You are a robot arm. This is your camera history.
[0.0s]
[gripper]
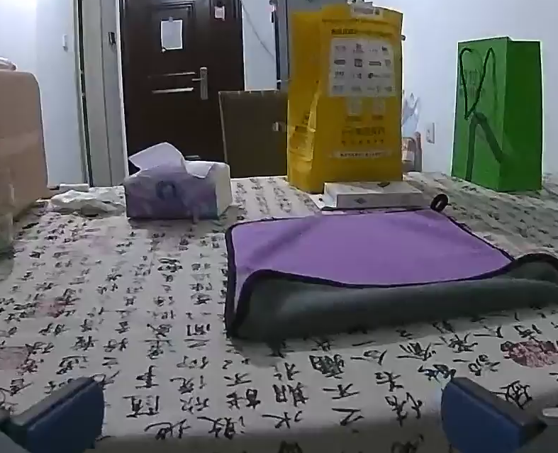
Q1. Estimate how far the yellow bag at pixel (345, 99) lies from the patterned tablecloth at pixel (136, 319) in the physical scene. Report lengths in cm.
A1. around 53.2 cm

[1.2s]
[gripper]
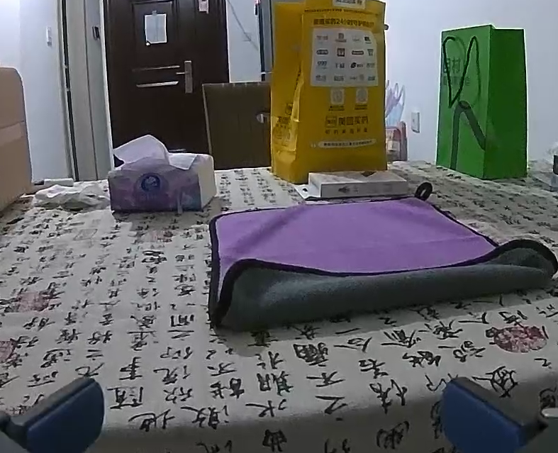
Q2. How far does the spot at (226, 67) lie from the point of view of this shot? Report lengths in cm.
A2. around 473.4 cm

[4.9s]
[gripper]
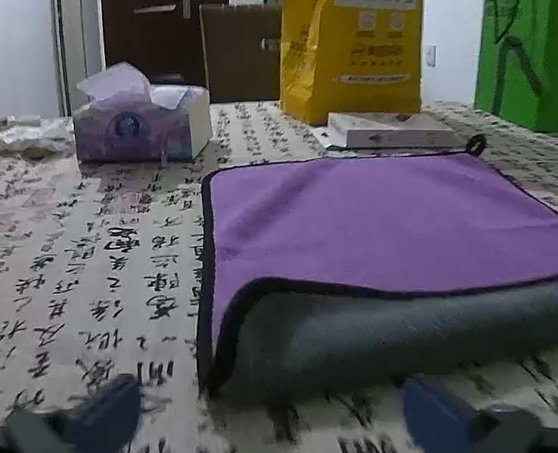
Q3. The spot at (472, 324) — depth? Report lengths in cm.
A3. around 23.3 cm

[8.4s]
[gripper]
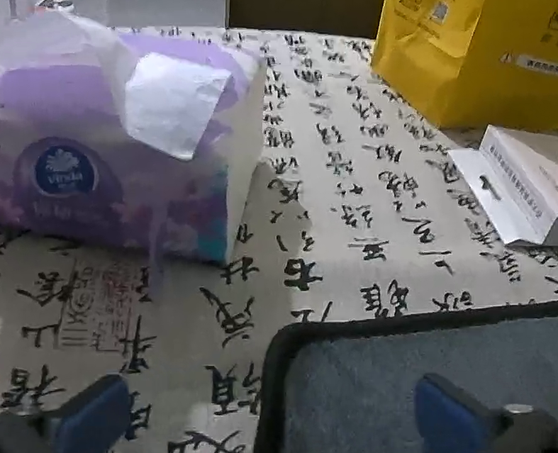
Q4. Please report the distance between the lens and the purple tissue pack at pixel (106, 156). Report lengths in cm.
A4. around 19.0 cm

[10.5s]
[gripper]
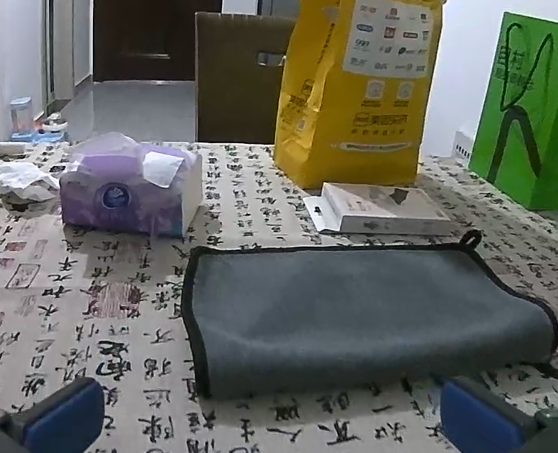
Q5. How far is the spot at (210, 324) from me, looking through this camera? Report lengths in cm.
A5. around 37.0 cm

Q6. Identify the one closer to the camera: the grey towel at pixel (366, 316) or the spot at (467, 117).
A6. the grey towel at pixel (366, 316)

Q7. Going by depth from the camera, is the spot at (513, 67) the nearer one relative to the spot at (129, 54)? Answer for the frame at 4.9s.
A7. yes

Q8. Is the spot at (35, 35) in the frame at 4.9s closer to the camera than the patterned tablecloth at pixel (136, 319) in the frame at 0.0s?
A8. no

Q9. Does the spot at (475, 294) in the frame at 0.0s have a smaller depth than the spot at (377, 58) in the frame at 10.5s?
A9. yes

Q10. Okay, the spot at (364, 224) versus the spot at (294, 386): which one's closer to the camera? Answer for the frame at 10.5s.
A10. the spot at (294, 386)

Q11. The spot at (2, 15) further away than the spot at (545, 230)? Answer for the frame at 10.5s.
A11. yes

